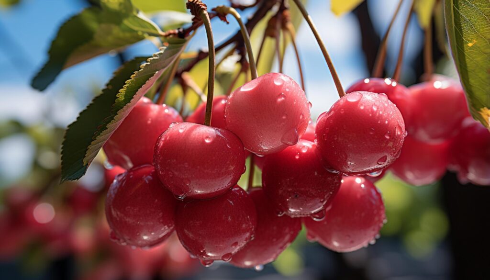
From the lens, the green leaf @ (112,109) is about seventeen centimetres away.
The physical width of the cherry @ (199,160) comes out to two centimetres.
From the look of it, the cherry @ (199,160) is sixteen centimetres from the camera.
